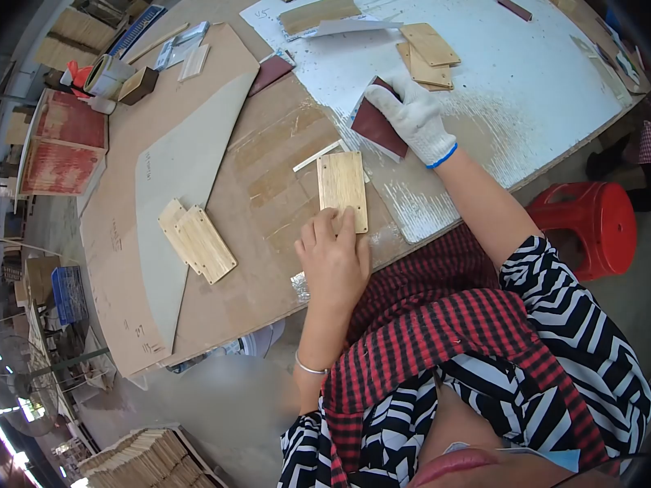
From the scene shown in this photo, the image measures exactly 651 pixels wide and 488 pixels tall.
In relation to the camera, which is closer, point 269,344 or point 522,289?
point 522,289

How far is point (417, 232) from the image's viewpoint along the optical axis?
0.33 meters

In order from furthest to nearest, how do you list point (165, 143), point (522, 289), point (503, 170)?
point (165, 143), point (503, 170), point (522, 289)

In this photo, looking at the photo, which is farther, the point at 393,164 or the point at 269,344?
the point at 269,344

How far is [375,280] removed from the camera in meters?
0.50

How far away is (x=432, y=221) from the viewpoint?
1.063 ft

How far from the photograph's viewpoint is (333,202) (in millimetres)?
350

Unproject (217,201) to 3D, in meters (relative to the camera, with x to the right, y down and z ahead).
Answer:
(-0.188, -0.076, 0.404)

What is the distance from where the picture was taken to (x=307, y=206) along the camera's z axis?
0.37m

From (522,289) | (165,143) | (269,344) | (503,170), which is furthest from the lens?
(269,344)

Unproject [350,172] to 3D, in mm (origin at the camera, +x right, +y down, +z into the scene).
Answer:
(35, -102, 345)

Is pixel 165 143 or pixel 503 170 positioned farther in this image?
pixel 165 143

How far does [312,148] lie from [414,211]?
0.592 feet

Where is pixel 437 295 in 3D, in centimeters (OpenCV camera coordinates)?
(18.3, 8.2, 37.3)

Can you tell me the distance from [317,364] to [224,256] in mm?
225

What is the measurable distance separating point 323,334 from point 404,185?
0.23m

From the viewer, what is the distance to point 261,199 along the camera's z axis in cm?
38.4

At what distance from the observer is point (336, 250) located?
0.29 m

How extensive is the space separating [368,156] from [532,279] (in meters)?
0.28

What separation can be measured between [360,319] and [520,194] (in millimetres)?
1113

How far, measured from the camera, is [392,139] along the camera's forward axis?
0.30m

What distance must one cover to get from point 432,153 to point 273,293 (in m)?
0.30

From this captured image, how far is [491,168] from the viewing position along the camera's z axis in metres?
0.30
